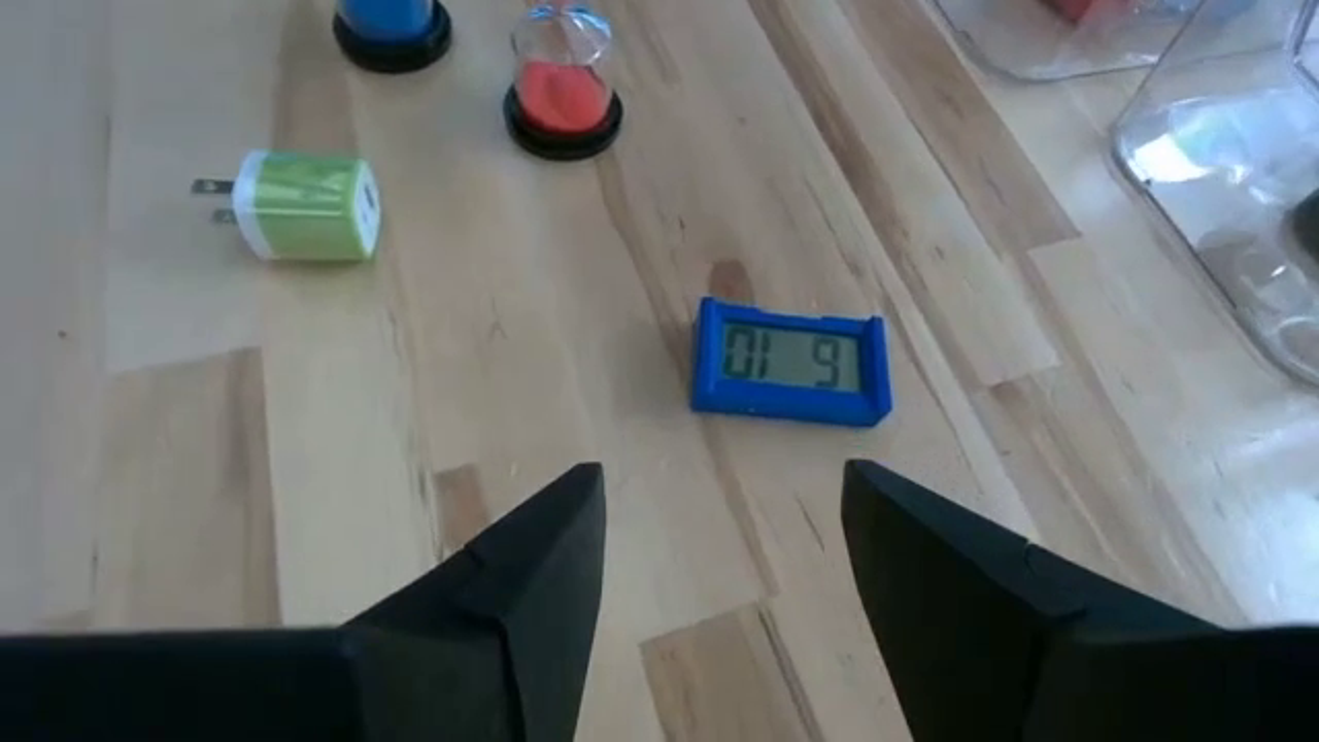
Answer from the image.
Which way should a wrist camera swing, left or right, to re-center its view from the green-and-white plug adapter to the red-sand hourglass? Answer in JSON. -> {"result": "right"}
If things can only be pushed leftward in the camera's view, which of the blue clock or the green-and-white plug adapter should be pushed to widen the gap between them? Answer in JSON. -> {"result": "the green-and-white plug adapter"}
If the arm slides the red-sand hourglass to the right in the image, does that move it toward or away from the blue clock? Answer in JSON. -> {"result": "toward"}
